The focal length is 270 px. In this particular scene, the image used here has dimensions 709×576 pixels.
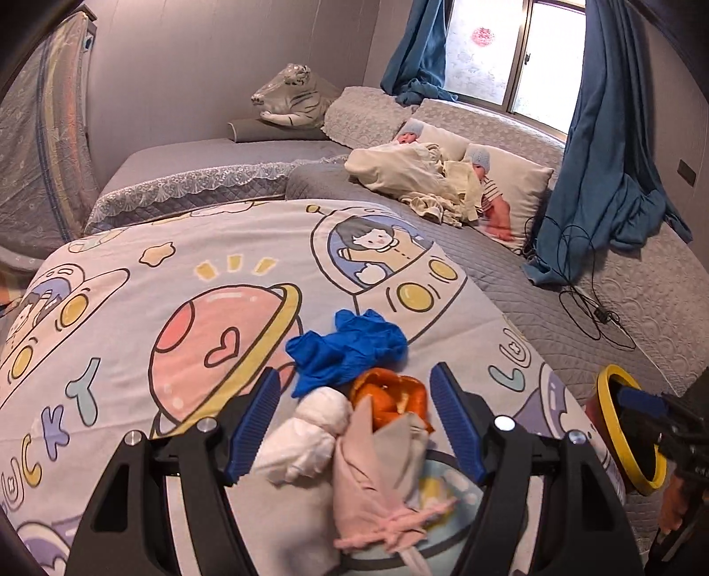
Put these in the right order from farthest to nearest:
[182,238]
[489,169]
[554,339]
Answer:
[489,169]
[554,339]
[182,238]

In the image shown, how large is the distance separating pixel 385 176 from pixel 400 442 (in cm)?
92.4

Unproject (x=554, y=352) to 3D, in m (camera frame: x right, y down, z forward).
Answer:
(0.442, 0.113, 0.478)

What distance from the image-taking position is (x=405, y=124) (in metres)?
1.191

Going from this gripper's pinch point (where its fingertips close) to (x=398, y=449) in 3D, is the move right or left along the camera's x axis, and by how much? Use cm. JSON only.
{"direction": "right", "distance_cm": 2.7}

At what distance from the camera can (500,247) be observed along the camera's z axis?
0.855 metres

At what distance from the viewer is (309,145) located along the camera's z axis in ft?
5.149

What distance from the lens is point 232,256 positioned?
12.47 inches

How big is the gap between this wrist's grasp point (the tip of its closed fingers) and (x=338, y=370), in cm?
7.6

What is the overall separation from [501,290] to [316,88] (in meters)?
1.942

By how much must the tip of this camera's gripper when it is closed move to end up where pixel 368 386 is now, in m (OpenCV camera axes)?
(0.010, 0.027, 0.062)

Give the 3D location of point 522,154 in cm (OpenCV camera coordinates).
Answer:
(73.4, -64.6, 90.2)

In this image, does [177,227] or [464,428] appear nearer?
[464,428]

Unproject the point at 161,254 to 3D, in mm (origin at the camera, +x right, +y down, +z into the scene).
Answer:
(-254, -62, 288)

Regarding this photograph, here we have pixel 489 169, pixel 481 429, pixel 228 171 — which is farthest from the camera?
pixel 228 171

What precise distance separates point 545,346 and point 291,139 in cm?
189.8

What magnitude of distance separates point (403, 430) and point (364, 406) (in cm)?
3.4

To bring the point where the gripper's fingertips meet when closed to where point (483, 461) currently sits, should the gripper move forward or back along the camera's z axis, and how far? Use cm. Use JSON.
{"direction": "back", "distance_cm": 6.7}

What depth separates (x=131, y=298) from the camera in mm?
229

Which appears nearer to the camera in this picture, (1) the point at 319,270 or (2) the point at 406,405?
(2) the point at 406,405

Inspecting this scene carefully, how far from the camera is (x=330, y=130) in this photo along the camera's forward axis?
5.695 feet

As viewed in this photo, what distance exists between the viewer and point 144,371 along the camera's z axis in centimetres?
17.9

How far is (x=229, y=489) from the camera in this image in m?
0.136

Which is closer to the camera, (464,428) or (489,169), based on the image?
(464,428)

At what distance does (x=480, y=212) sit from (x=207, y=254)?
0.930 metres

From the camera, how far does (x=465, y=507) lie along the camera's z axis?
14.7cm

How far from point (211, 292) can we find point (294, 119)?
1.853 metres
